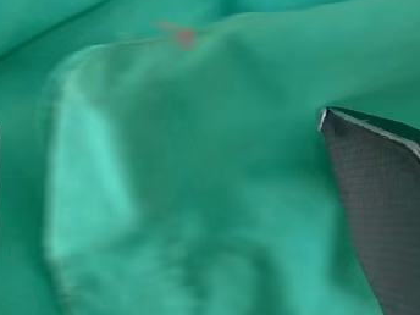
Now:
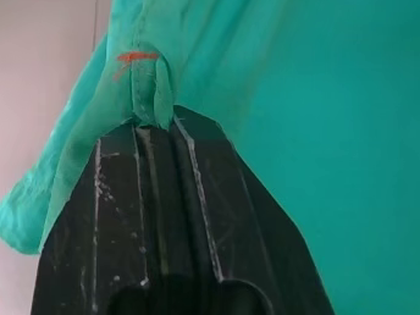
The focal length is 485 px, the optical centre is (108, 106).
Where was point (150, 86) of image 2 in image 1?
moved
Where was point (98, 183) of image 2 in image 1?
on the gripper
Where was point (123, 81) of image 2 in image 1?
moved
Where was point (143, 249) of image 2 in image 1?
on the gripper
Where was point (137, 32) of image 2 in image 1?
moved
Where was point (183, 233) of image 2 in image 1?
on the gripper
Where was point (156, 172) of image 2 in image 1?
on the gripper
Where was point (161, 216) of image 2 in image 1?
on the gripper
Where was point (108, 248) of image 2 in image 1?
on the gripper
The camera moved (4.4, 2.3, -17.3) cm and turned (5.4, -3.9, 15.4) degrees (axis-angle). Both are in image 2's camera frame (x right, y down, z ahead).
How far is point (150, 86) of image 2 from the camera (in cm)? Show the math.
Same point in image 1: it moved, so can't triangulate
Depth ≈ 9.2 cm
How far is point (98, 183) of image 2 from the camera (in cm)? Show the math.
Same point in image 1: it moves with the camera, so can't triangulate
Depth ≈ 6.7 cm
